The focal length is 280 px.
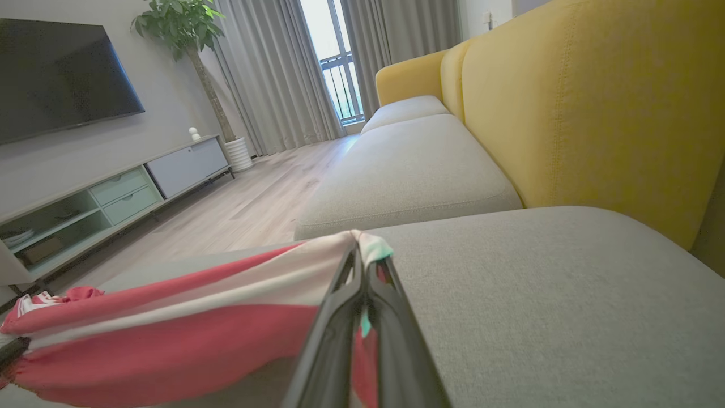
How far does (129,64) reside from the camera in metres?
2.438

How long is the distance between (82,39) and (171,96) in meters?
0.872

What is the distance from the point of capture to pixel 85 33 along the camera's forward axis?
2.020 metres

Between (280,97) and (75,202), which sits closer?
(75,202)

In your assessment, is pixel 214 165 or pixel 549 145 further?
pixel 214 165

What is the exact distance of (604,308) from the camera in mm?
258

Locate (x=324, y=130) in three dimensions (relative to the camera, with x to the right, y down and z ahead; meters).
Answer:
(-0.528, -1.319, 3.811)

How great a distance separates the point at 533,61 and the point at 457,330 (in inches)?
20.43

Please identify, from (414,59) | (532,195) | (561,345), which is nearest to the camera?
(561,345)

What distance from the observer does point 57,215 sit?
69.59 inches

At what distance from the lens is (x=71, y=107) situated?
1.902 m

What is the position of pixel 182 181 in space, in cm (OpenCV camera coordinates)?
(-159.6, -40.2, 244.3)

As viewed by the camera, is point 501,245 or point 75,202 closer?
point 501,245

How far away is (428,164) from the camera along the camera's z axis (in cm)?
78.6

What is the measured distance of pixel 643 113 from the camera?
0.427 meters

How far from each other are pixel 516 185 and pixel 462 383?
55.9cm

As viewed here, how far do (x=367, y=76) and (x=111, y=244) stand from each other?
3118 millimetres

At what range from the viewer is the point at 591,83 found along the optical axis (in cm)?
42.9

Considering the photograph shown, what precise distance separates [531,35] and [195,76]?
3753 mm

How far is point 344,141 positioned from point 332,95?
2.483 feet

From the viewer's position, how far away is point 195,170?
259.4 cm

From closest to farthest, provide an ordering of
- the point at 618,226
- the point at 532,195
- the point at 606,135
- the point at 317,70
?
1. the point at 618,226
2. the point at 606,135
3. the point at 532,195
4. the point at 317,70

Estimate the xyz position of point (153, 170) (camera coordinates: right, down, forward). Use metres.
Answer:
(-1.667, -0.447, 2.184)
